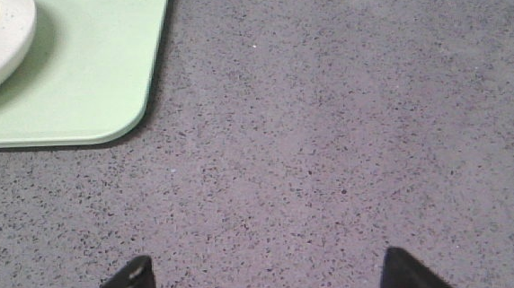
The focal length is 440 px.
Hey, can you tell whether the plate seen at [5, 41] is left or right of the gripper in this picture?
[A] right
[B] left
[B]
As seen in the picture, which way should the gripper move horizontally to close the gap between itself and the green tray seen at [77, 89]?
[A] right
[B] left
[B]
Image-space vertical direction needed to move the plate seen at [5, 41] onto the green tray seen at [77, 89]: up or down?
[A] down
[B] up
[A]
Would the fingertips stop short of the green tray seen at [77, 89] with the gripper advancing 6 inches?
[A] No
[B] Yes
[B]
